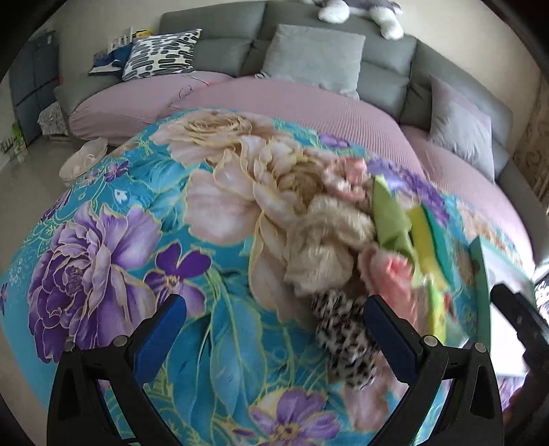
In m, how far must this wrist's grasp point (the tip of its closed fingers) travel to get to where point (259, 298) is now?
0.047

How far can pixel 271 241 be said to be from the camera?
0.209 metres

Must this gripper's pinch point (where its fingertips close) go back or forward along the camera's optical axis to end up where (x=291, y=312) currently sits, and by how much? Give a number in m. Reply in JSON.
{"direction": "forward", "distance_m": 0.039}

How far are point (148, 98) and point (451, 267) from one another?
91.2cm

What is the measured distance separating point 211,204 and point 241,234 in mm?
50

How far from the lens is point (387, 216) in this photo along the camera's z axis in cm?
17.8

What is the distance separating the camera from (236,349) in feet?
0.468

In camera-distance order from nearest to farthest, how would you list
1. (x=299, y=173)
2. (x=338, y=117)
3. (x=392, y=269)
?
(x=392, y=269) → (x=299, y=173) → (x=338, y=117)

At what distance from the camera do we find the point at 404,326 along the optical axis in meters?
0.073

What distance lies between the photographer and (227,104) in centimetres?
43.5

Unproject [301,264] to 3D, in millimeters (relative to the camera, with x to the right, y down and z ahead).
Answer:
(22, 22, 161)

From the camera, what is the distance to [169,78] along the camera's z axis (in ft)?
2.035

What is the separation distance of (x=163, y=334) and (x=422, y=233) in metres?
0.241

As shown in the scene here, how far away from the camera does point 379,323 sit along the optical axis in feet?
0.289

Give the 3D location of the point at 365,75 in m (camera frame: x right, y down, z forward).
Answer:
(0.392, -0.689, 0.642)

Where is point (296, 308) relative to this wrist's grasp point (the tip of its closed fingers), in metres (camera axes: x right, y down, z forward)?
(0.020, 0.027, 0.041)

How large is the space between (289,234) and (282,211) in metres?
0.029

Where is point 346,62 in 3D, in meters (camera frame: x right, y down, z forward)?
(0.284, -0.681, 0.580)

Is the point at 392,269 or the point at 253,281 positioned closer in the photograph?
the point at 392,269

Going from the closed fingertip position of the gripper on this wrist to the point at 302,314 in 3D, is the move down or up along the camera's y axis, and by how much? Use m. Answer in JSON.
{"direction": "down", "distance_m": 0.032}

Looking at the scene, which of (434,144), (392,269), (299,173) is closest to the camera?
(392,269)

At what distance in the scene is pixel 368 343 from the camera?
0.118 m

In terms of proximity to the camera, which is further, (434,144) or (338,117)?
(434,144)

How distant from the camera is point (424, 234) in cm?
18.3

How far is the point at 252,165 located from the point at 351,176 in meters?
0.130

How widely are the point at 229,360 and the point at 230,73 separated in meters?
1.138

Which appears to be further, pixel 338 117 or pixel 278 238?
pixel 338 117
